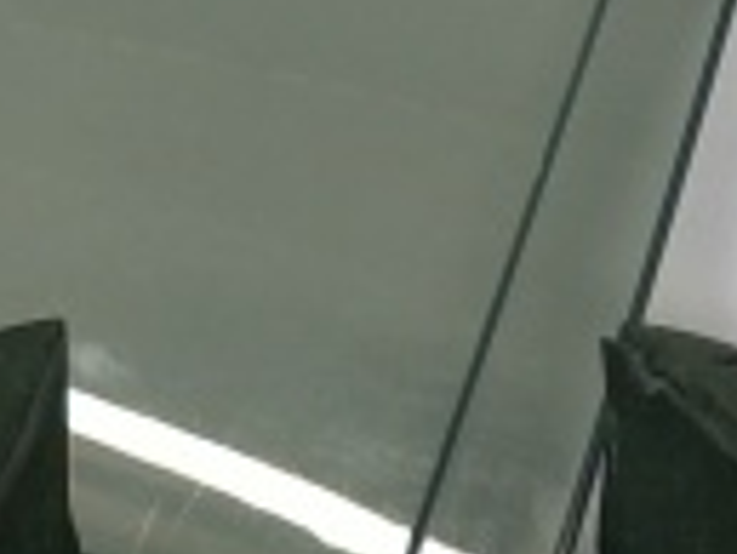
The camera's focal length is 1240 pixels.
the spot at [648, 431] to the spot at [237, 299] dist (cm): 6.1
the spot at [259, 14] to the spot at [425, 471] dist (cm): 6.0
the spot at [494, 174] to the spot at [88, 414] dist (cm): 5.3
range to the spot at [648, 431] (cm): 9.3
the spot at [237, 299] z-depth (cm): 14.1
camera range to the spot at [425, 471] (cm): 13.2
